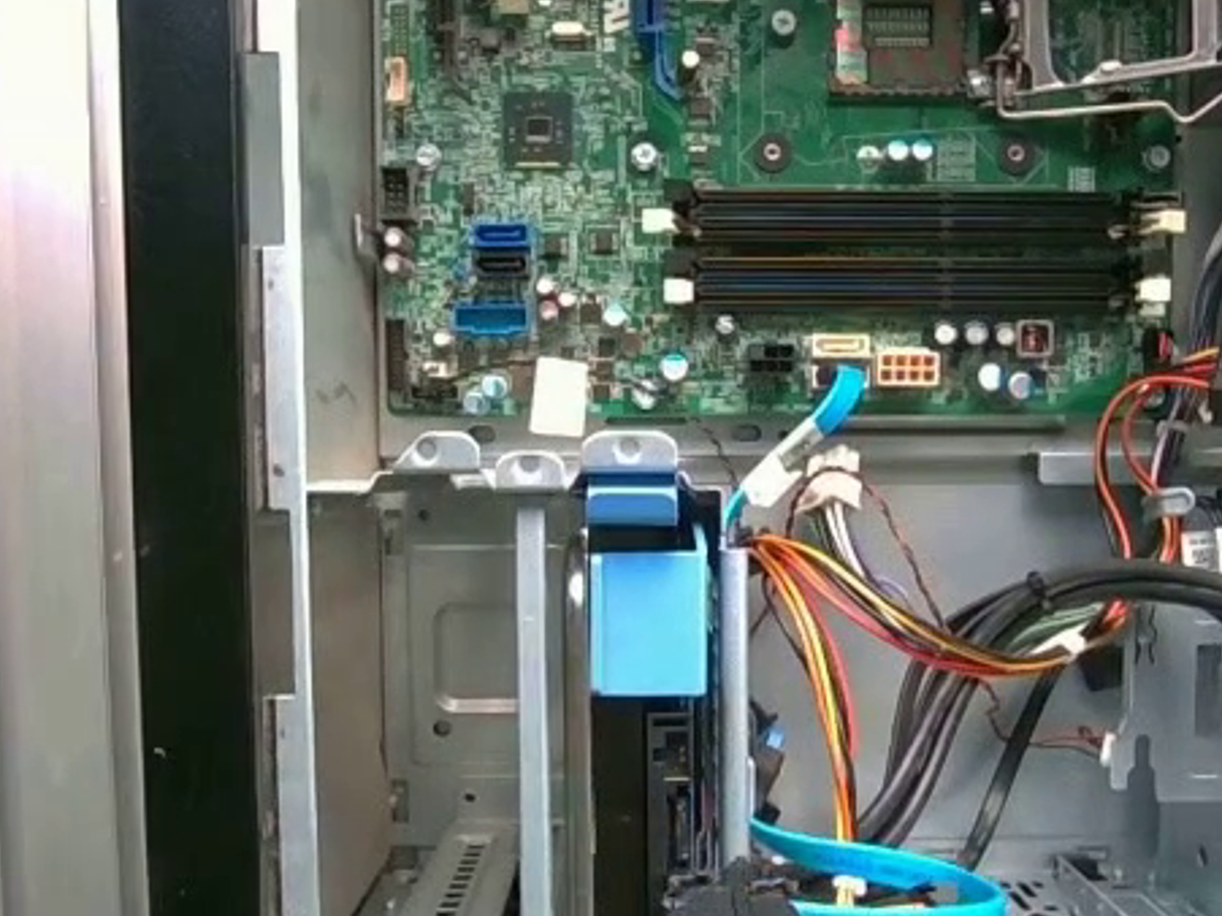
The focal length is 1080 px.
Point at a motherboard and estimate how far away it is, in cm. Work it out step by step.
Location: (703, 163)
Opposite edges: (380, 150), (1171, 150)
Apparent span = 1171 - 380 = 791 px
Actual span ≈ 24.7 cm
Distance = focal length * actual span / apparent span = 1080 * 24.7 / 791 = 33.7 cm
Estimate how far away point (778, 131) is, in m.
0.332
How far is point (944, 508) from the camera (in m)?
0.353
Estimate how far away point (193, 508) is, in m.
0.178
